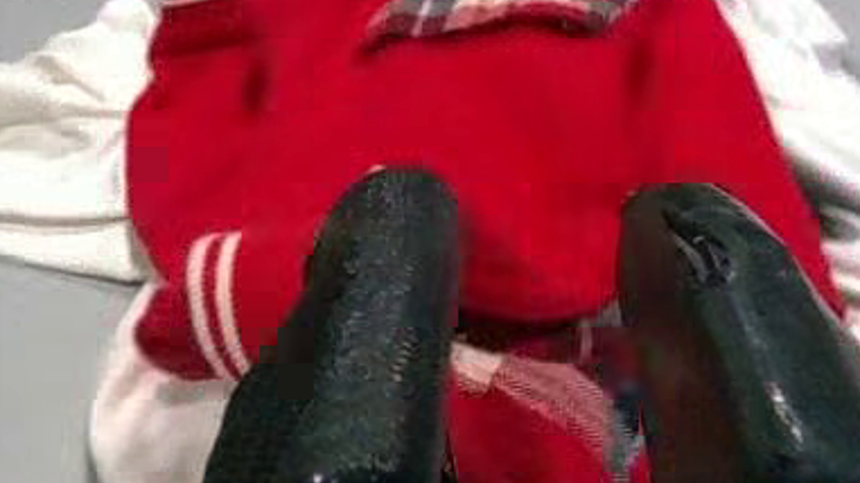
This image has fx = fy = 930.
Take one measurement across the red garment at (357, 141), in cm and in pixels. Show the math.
True size ≈ 23.3 cm
Endpoints: (129, 169), (757, 94)
Size in pixels = sqrt((757 - 129)^2 + (169 - 94)^2) = 632 px
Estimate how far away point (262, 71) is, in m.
0.339
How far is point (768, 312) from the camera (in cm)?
7.0
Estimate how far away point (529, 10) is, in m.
0.288
